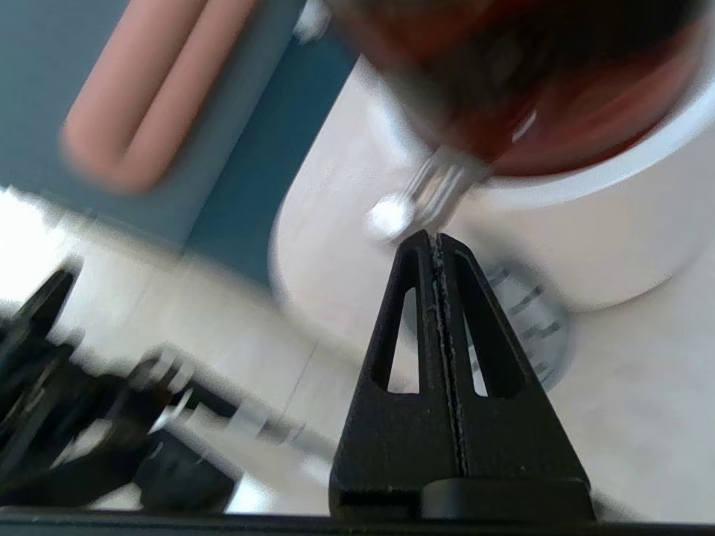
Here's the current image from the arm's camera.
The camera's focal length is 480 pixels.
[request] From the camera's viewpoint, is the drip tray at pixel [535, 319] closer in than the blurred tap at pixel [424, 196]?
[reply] No
